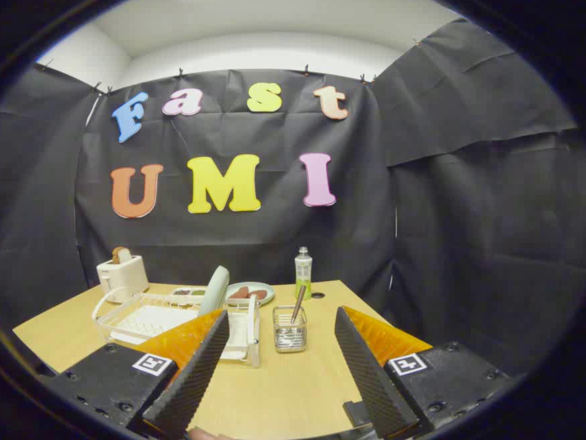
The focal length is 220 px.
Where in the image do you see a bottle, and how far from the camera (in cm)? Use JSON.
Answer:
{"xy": [303, 272], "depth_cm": 72.4}

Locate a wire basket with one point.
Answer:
(289, 332)

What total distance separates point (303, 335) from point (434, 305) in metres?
0.715

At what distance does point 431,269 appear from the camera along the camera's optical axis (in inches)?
31.54

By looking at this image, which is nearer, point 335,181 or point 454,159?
point 454,159

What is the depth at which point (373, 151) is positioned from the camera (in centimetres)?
109.5

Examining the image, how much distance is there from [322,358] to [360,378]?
0.367 meters

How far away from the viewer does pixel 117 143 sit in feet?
2.649

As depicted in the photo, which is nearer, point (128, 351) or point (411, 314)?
point (128, 351)

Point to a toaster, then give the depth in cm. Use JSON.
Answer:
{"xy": [122, 278], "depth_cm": 53.8}

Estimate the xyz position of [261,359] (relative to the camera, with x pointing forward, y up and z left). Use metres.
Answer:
(0.353, -0.332, 0.062)

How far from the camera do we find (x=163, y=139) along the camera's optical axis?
88.6cm

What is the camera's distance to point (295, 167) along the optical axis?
1.033 metres

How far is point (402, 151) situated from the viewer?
954 mm

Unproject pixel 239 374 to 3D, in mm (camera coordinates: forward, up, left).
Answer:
(294, -337, 98)

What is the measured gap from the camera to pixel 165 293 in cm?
69.5

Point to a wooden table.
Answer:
(279, 395)

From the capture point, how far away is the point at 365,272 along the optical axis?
3.504 feet

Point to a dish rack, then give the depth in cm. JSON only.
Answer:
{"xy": [145, 318], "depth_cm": 44.8}

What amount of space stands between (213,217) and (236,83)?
0.893 metres

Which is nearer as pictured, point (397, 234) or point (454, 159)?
point (454, 159)

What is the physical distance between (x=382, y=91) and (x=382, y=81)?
0.082 m
